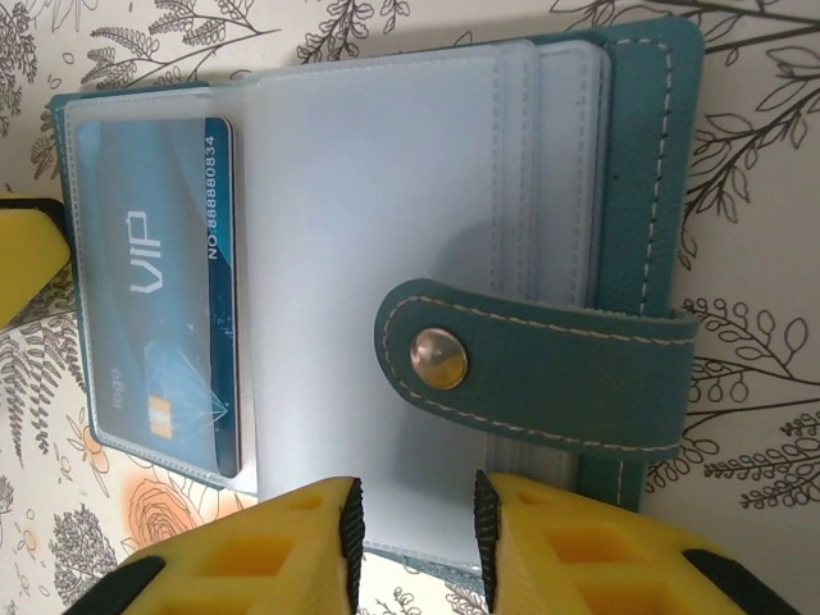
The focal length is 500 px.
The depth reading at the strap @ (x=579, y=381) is 72 mm.
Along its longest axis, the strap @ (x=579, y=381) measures 46 mm.
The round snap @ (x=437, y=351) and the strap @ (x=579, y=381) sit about 21 mm from each other.
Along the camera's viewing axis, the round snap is 78 mm out.
